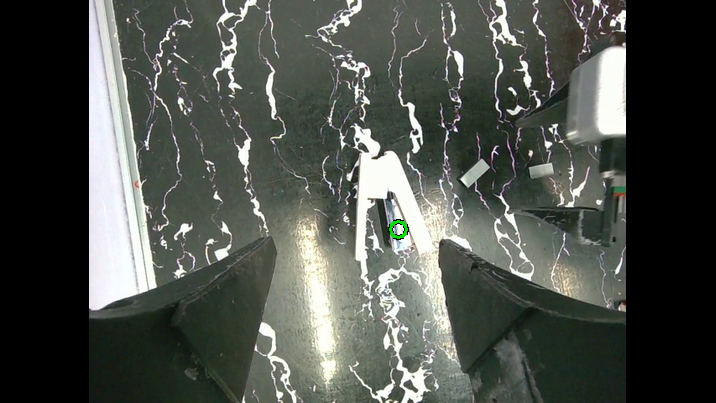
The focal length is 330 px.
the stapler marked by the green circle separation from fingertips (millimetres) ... 174
